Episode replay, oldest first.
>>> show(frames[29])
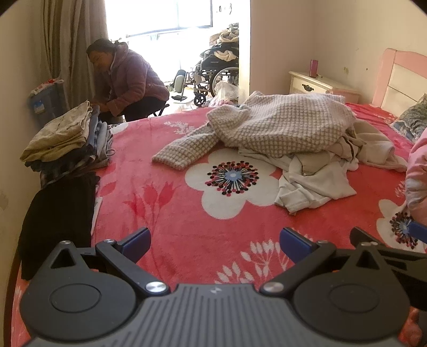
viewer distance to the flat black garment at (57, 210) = 31 centimetres.
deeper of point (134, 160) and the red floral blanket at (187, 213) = Point (134, 160).
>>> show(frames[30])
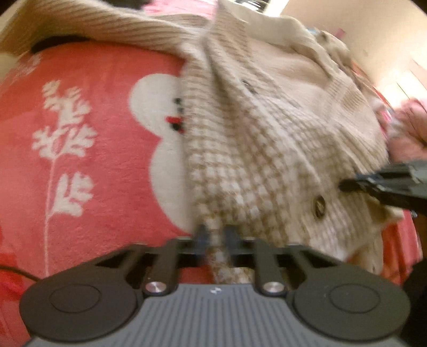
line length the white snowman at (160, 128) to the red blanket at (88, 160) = 8 centimetres.
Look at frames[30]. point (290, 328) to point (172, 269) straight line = 5 centimetres.
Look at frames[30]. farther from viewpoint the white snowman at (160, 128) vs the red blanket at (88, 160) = The white snowman.
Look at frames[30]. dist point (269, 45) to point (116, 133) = 48 centimetres.
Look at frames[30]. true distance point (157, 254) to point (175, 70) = 27 centimetres.
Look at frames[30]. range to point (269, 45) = 43 centimetres.
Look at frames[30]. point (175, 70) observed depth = 26 centimetres.
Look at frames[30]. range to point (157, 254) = 8 centimetres.
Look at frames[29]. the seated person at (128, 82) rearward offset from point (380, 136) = 60 centimetres.
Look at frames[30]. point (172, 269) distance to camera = 7 centimetres.
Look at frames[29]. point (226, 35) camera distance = 174 centimetres.
